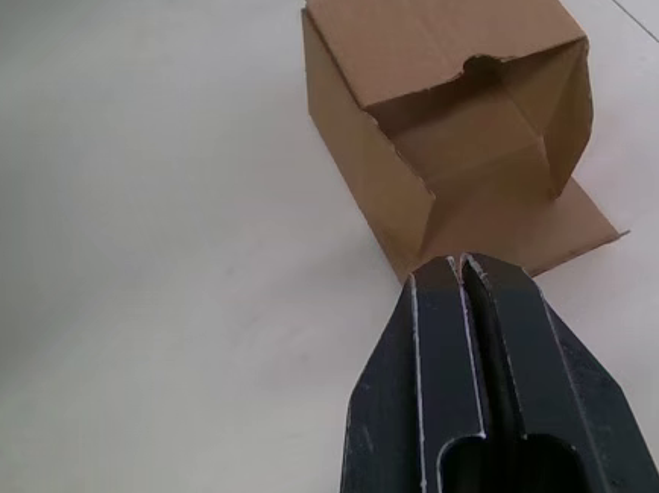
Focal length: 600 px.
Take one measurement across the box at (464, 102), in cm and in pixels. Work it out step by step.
True size: about 11.8 cm
Endpoints: (328, 147), (586, 62)
Size in pixels = sqrt((586 - 328)^2 + (147 - 62)^2) = 272 px
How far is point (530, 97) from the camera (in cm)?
28.0
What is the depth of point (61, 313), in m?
0.240
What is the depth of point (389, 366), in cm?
6.7
